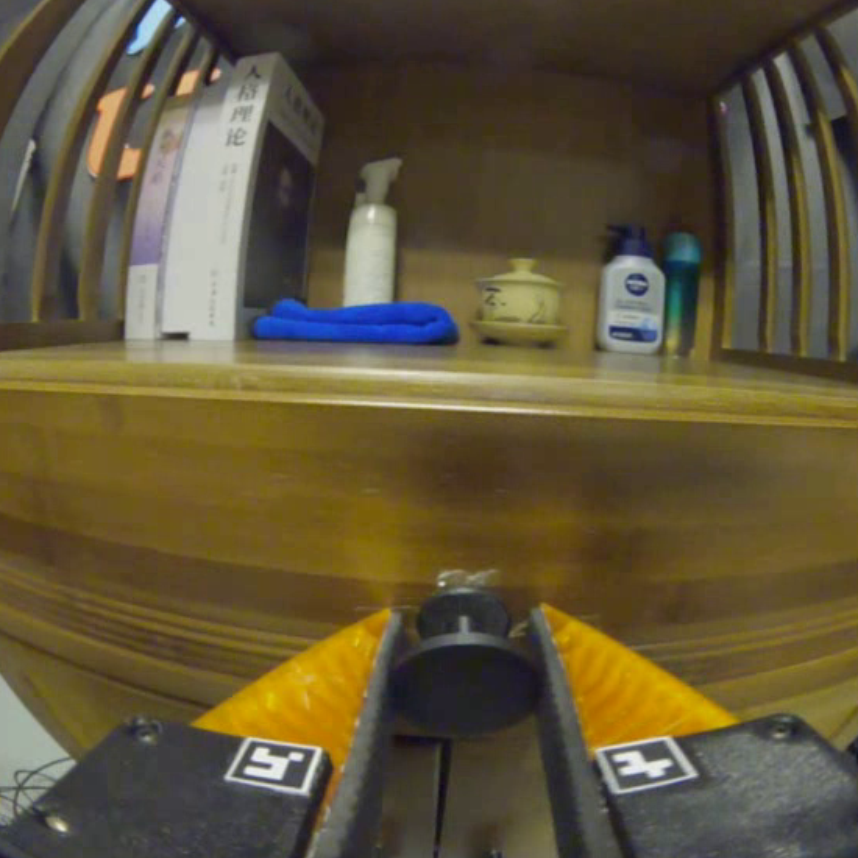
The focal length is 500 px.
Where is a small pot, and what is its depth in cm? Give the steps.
Pixel: (515, 295)
Opposite edges: (479, 288), (558, 293)
Span in the image = √((558 − 479)² + (293 − 288)²) = 79 px
True span ≈ 6.6 cm
Depth = focal length × true span ÷ span in the image = 500 × 6.6 ÷ 79 = 41.8 cm
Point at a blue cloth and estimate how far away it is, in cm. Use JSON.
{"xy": [404, 322], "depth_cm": 33.4}
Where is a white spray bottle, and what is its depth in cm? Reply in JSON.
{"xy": [370, 225], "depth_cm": 42.0}
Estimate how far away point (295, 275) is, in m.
0.431
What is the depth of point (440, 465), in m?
0.127
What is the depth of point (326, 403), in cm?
12.4
